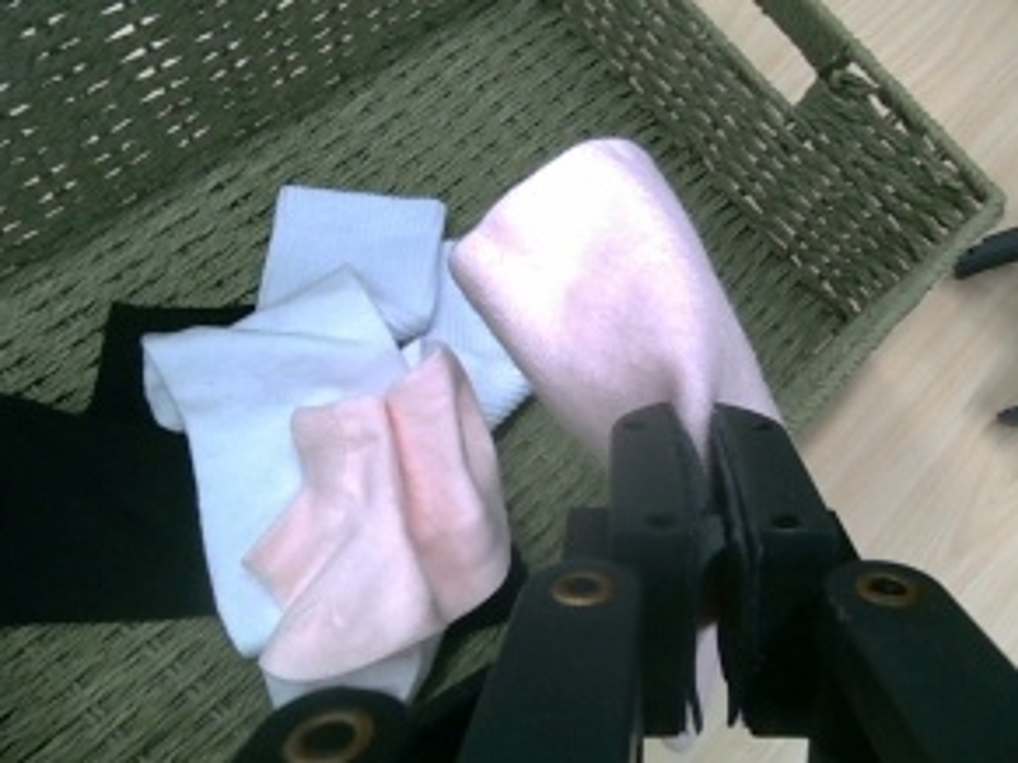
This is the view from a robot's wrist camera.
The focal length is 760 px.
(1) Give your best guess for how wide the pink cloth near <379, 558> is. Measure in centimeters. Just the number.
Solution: 8.7
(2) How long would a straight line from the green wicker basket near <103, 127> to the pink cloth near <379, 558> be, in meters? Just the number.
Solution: 0.194
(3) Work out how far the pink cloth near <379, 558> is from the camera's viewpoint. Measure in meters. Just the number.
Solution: 0.236
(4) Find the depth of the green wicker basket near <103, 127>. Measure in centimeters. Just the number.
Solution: 27.7
